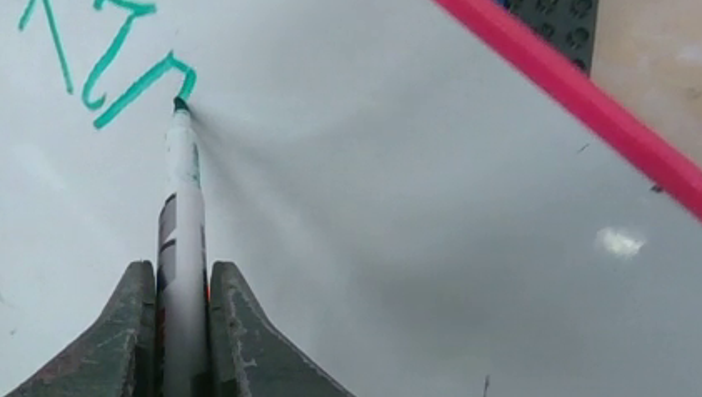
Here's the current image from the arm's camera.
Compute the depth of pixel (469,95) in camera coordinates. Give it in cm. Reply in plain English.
14.5 cm from the camera.
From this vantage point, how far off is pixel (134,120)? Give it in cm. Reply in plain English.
Somewhere near 19.1 cm.
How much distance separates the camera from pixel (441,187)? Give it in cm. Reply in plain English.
16.0 cm, roughly.
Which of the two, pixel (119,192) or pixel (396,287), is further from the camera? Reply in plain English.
Farther: pixel (119,192)
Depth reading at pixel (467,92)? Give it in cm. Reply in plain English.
That's 14.5 cm.
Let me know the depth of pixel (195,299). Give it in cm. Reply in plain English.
Close to 11.2 cm.
